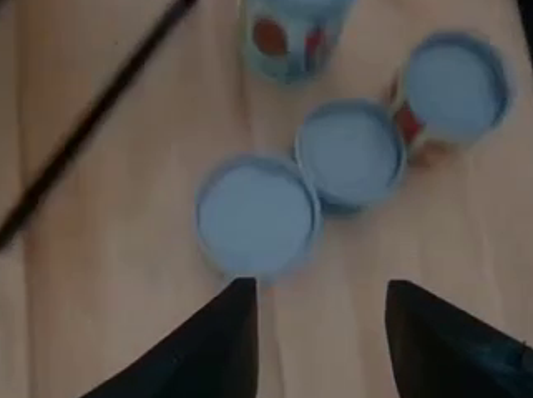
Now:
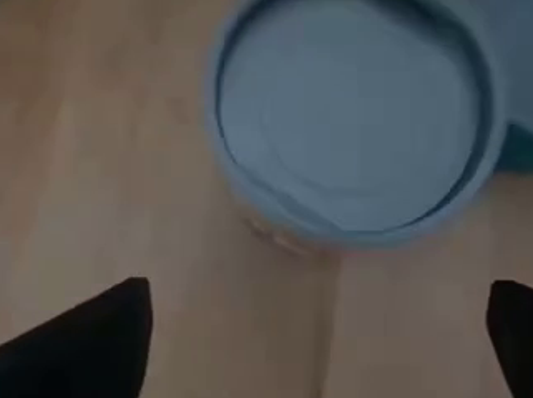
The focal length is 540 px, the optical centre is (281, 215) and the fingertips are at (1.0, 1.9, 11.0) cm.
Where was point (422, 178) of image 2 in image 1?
[292, 238]
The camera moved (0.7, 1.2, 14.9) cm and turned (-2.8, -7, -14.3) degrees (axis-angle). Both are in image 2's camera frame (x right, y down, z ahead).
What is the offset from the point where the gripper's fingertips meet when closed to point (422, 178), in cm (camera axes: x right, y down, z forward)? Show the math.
Match in image 1: (292, 238)
Lens distortion: small
Corrected for the turn = (292, 238) rotated by (2.8, 7, 14.3) degrees = (355, 222)
Parallax in x = 355 − 422 = -67 px
Pixels from centre = 355 − 281 = 74 px
Depth = (focal length × move right − pixels from centre × move ahead) ÷ parallax = (540 × 0.7 − 74 × 14.9) ÷ (-67) = (378 − 1102.6) ÷ (-67) = -724.6 ÷ (-67) = 10.8 cm
Right of the camera = (x − centre x) × depth ÷ focal length = (422 − 281) × 10.8 ÷ 540 = 2.8 cm
Down from the camera = (y − centre y) × depth ÷ focal length = (178 − 215) × 10.8 ÷ 540 = -0.7 cm
From the fingertips = (right, down, depth) − fingertips = (2.8, -0.7, 10.8) − (1.0, 1.9, 11.0) = (1.8, -2.6, -0.2) cm
Between the fingers? no
